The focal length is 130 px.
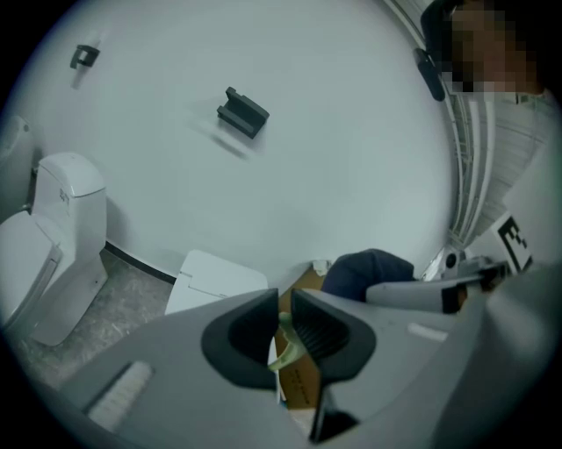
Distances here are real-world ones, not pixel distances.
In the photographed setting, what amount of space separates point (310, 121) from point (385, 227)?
943mm

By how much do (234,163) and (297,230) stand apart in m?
0.457

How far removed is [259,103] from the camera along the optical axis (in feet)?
1.323

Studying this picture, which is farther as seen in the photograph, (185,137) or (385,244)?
(385,244)

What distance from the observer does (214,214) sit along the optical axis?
1.907ft

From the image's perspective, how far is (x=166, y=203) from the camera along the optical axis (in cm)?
49.9

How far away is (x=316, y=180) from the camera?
607 millimetres

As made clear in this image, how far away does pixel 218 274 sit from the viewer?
1.652 ft

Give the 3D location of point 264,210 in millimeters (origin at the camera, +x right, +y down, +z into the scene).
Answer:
(-91, -65, 629)

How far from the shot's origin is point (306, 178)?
0.593m

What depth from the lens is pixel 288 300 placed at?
92.1 cm

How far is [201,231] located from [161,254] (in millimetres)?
342

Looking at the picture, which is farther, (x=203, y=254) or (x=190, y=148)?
(x=203, y=254)

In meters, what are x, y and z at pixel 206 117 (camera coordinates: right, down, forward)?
(-0.297, -0.413, 0.386)

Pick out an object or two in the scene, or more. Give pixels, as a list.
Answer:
- pale green toilet brush (288,351)

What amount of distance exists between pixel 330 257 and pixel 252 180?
0.724 meters

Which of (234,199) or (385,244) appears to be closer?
(234,199)

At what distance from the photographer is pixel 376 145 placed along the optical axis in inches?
22.40
